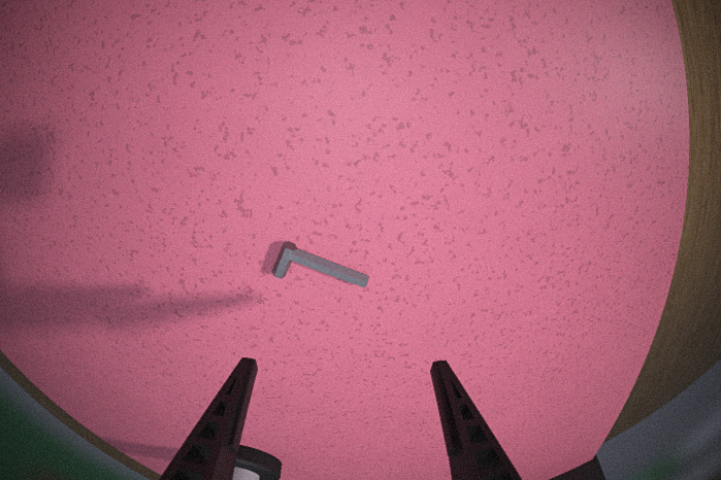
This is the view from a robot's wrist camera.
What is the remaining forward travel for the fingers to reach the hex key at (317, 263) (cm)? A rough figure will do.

Around 5 centimeters forward.

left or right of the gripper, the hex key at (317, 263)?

Left, no doubt.

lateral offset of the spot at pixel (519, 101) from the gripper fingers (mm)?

Maybe 72 millimeters to the right.

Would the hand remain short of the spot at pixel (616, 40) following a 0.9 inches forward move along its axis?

yes

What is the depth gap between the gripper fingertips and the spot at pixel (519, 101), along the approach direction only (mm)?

The spot at pixel (519, 101) is 56 millimeters ahead.

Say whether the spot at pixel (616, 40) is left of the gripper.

no

